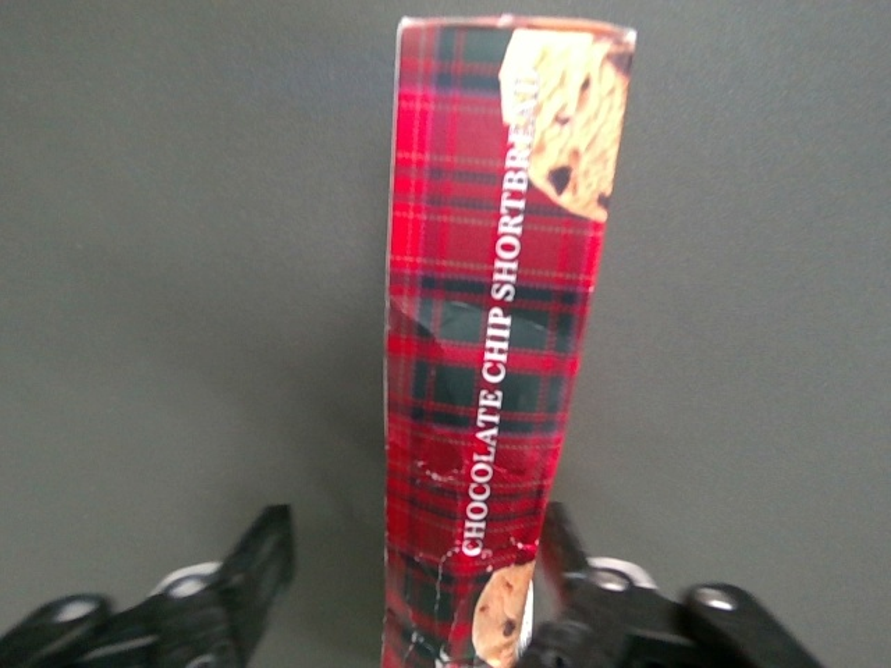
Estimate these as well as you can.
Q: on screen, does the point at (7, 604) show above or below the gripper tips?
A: below
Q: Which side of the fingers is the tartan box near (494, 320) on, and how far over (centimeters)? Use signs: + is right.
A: +2.2
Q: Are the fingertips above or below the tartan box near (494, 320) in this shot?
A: below
